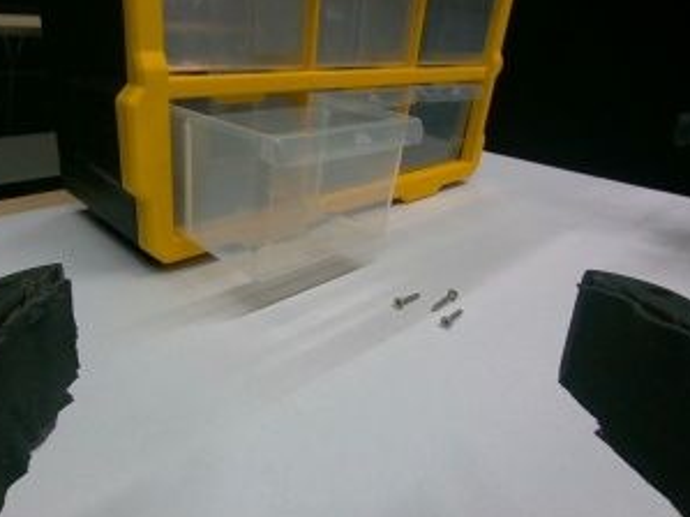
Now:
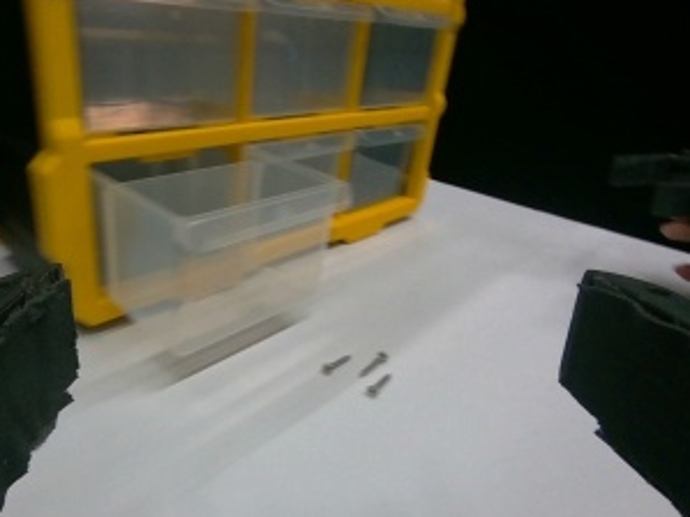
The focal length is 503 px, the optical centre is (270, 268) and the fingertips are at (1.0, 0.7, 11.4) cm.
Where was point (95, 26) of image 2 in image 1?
out of view
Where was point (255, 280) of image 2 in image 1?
[321, 227]
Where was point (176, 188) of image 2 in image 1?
[251, 123]
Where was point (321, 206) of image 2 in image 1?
[394, 138]
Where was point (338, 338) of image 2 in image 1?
[406, 280]
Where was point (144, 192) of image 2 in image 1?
[225, 120]
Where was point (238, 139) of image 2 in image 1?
[306, 86]
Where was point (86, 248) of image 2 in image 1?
[165, 183]
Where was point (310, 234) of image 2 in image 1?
[371, 190]
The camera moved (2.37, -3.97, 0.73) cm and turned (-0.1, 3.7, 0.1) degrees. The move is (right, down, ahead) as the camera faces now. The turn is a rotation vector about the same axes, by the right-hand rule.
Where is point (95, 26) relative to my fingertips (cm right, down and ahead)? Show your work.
In image 1: out of view, so can't triangulate
Depth by eye ~ 25.5 cm
Right of the camera = (x - centre x) * depth / focal length = (95 - 270) * 25.5 / 503 = -8.9 cm
Down from the camera = (y - centre y) * depth / focal length = (26 - 268) * 25.5 / 503 = -12.3 cm
Offset = (right, down, depth) - fingertips = (-8.9, -12.3, 25.5) - (1.0, 0.7, 11.4) = (-9.9, -13.0, 14.1) cm
Is that point where the fingertips would close? no
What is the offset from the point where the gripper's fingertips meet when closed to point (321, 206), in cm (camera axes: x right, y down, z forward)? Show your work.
In image 1: (394, 138)
Lens distortion: small
Without the rotation = (394, 138) rotated by (0.1, -3.7, -0.1) degrees = (360, 139)
Parallax in y = 139 - 206 = -67 px
Pixels from centre = 139 - 268 = -129 px
Depth = (focal length * move down - pixels from centre * move ahead) / parallax = (503 * (-3.97) - (-129) * 0.73) / (-67) = (-1996.91 - (-94.17)) / (-67) = -1902.74 / (-67) = 28.4 cm
Right of the camera = (x - centre x) * depth / focal length = (321 - 270) * 28.4 / 503 = 2.9 cm
Down from the camera = (y - centre y) * depth / focal length = (206 - 268) * 28.4 / 503 = -3.5 cm
Offset = (right, down, depth) - fingertips = (2.9, -3.5, 28.4) - (1.0, 0.7, 11.4) = (1.9, -4.2, 17.0) cm
Is that point where the fingertips would close? no
